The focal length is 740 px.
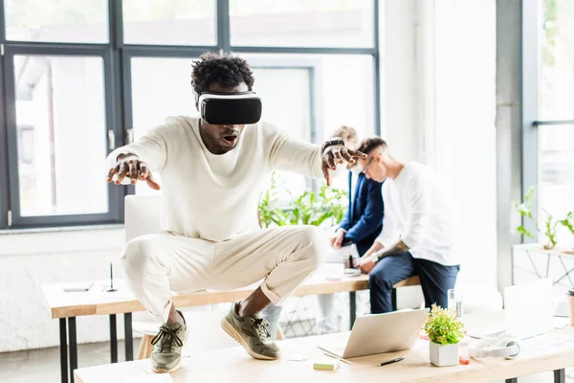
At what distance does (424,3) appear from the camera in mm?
5848

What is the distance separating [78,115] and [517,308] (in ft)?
12.0

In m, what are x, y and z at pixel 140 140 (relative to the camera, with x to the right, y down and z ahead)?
(-0.53, -0.18, 2.63)

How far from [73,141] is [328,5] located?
7.54 ft

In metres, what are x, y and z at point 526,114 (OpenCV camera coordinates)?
(1.68, -0.54, 5.16)

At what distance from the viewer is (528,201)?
4.99 m

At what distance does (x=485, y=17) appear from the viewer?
525 cm

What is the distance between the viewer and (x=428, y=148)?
230 inches

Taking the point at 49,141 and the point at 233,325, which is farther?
the point at 49,141

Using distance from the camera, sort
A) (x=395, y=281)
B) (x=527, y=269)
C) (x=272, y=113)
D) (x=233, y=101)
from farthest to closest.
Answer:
1. (x=272, y=113)
2. (x=527, y=269)
3. (x=395, y=281)
4. (x=233, y=101)

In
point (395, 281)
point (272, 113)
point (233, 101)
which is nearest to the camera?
point (233, 101)

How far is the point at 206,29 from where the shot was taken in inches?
221

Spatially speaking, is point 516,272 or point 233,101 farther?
point 516,272

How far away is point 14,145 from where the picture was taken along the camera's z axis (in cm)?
520

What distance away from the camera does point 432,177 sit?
4352 mm

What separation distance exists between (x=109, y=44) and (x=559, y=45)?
3.17 meters

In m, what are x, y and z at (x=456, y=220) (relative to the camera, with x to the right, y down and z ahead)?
(1.24, 0.21, 5.38)

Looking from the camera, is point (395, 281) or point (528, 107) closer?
point (395, 281)

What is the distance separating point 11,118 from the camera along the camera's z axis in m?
5.20

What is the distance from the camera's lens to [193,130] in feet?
9.07

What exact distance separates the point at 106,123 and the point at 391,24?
2.38 meters

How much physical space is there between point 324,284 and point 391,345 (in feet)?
3.64

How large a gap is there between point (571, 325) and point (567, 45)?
247cm
